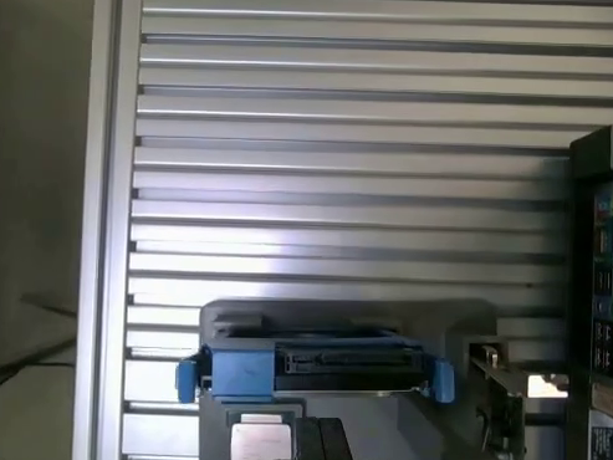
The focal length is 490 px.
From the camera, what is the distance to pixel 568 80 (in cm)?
37.9

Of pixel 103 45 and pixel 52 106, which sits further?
pixel 52 106

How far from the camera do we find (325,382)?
0.670 ft

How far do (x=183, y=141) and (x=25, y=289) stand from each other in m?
1.06

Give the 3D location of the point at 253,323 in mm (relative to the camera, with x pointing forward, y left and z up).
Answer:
(315, 35, -61)

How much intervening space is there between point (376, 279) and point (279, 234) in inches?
3.10

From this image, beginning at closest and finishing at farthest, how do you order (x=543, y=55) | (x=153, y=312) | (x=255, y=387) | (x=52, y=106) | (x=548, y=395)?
(x=255, y=387) < (x=548, y=395) < (x=153, y=312) < (x=543, y=55) < (x=52, y=106)

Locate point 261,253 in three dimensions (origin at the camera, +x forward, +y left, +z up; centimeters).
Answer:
(36.2, 3.3, -1.7)

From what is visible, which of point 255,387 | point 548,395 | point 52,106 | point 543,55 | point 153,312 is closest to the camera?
point 255,387

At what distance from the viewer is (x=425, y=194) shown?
14.53 inches

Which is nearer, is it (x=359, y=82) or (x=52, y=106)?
(x=359, y=82)

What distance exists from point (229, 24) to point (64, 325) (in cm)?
106.6

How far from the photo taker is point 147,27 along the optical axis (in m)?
0.38

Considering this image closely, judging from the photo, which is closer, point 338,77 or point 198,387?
point 198,387

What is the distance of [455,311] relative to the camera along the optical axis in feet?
1.19

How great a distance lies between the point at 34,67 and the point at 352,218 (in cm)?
123.9

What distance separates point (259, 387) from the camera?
197mm

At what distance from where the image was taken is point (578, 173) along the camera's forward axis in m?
0.35

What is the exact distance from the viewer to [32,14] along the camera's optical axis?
4.162 feet

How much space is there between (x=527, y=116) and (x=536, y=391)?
8.71 inches

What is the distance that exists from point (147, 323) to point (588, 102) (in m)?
0.37

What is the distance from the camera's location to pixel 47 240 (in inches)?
47.73

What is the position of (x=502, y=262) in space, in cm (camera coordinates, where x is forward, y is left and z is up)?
(36.7, -14.5, -2.5)
